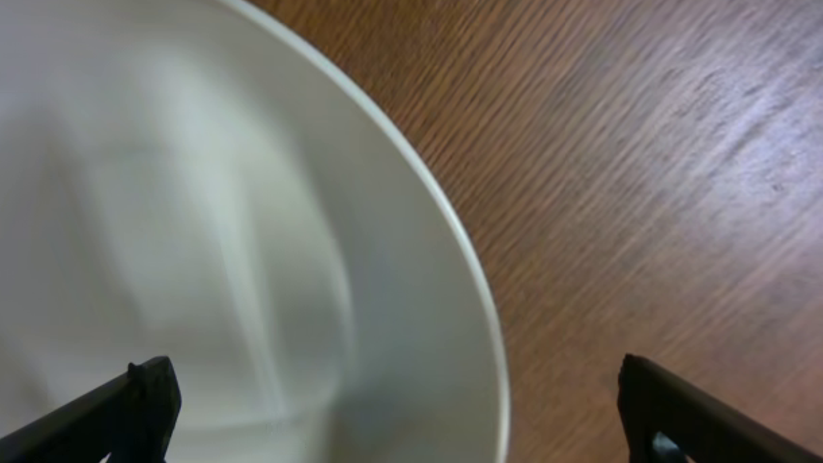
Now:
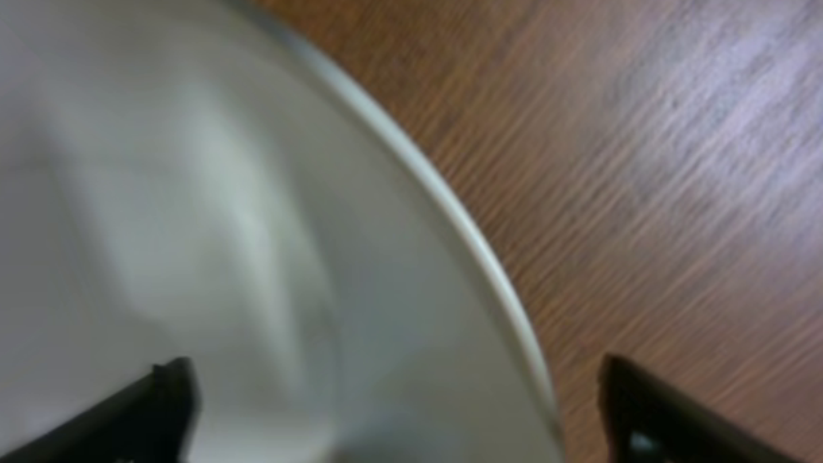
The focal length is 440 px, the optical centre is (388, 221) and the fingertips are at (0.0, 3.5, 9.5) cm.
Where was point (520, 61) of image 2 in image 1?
[482, 75]
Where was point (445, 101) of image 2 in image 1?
[427, 105]
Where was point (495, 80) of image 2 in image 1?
[465, 89]
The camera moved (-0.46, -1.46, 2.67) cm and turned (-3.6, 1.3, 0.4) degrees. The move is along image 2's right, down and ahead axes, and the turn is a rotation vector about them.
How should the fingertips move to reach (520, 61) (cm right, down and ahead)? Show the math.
In image 1: (482, 75)
Lens distortion: small
Corrected for the turn = (482, 75) rotated by (3.6, -1.3, -0.4) degrees = (473, 44)
Shift in x = 473 − 520 = -47 px
Pixels from centre = 473 − 388 = 85 px
Depth = (focal length × move right − pixels from centre × move ahead) / shift = (440 × (-0.46) − 85 × 2.67) / (-47) = (-202.4 − 226.95) / (-47) = -429.35 / (-47) = 9.1 cm
Right of the camera = (x − centre x) × depth / focal length = (520 − 388) × 9.1 / 440 = 2.7 cm
Down from the camera = (y − centre y) × depth / focal length = (61 − 221) × 9.1 / 440 = -3.3 cm
From the fingertips = (right, down, depth) − fingertips = (2.7, -3.3, 9.1) − (0.0, 3.5, 9.5) = (2.7, -6.8, -0.4) cm
Would the fingertips close on that exact spot? no
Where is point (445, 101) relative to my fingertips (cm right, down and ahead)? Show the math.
In image 1: (427, 105)
Lens distortion: small
Corrected for the turn = (427, 105) rotated by (3.6, -1.3, -0.4) degrees = (417, 75)
Shift in x = 417 − 445 = -28 px
Pixels from centre = 417 − 388 = 29 px
Depth = (focal length × move right − pixels from centre × move ahead) / shift = (440 × (-0.46) − 29 × 2.67) / (-28) = (-202.4 − 77.43) / (-28) = -279.83 / (-28) = 10.0 cm
Right of the camera = (x − centre x) × depth / focal length = (445 − 388) × 10.0 / 440 = 1.3 cm
Down from the camera = (y − centre y) × depth / focal length = (101 − 221) × 10.0 / 440 = -2.7 cm
From the fingertips = (right, down, depth) − fingertips = (1.3, -2.7, 10.0) − (0.0, 3.5, 9.5) = (1.3, -6.2, 0.5) cm
Would the fingertips close on that exact spot? no
